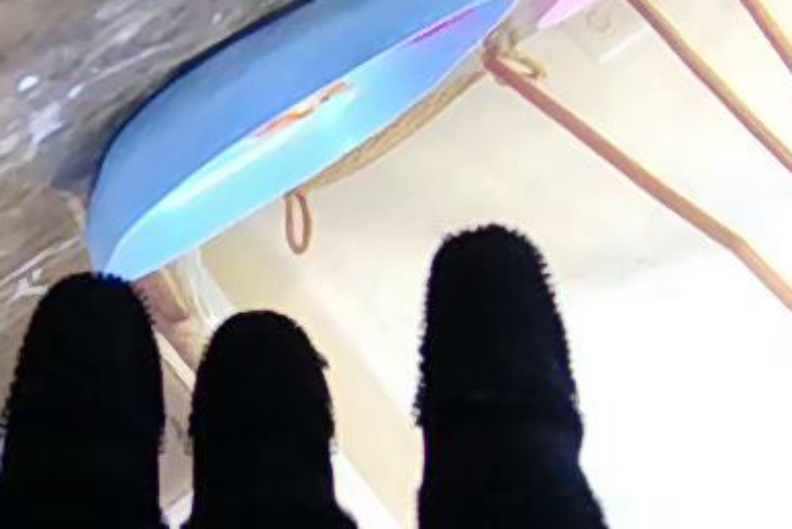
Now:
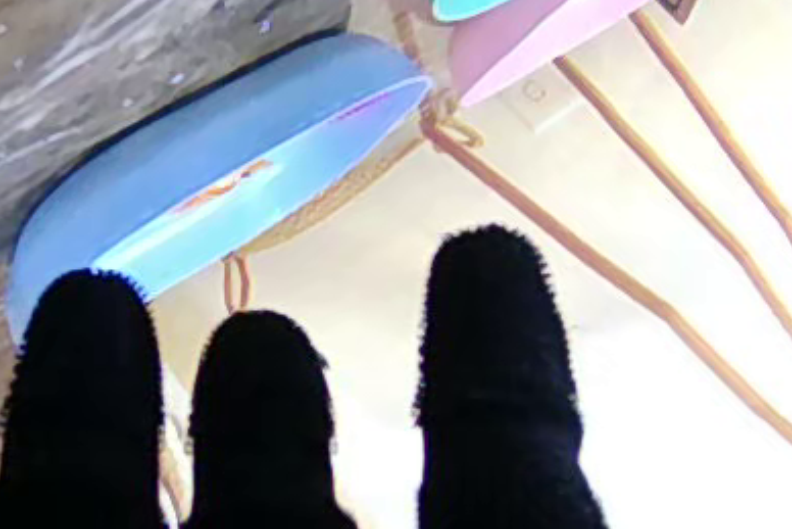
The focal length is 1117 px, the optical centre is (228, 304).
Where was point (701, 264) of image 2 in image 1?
[770, 197]
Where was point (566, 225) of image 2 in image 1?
[632, 157]
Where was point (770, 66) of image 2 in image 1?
out of view
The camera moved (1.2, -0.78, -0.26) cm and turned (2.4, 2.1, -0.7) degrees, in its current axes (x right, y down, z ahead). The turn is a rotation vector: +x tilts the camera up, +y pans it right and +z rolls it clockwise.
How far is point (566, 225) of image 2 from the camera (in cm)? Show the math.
Match in image 1: (632, 157)
Lens distortion: small
Without the rotation = (632, 157) rotated by (-2.4, -2.1, 0.7) degrees = (586, 210)
Disparity in x = 586 − 566 = 20 px
Pixels from centre = 586 − 228 = 358 px
Depth = (focal length × move right − pixels from centre × move ahead) / disparity = (1117 × 1.2 − 358 × (-0.26)) / 20 = (1340.4 − (-93.08)) / 20 = 1433.48 / 20 = 71.7 cm
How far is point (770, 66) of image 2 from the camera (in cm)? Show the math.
Match in image 1: out of view, so can't triangulate
Depth ≈ 74.7 cm
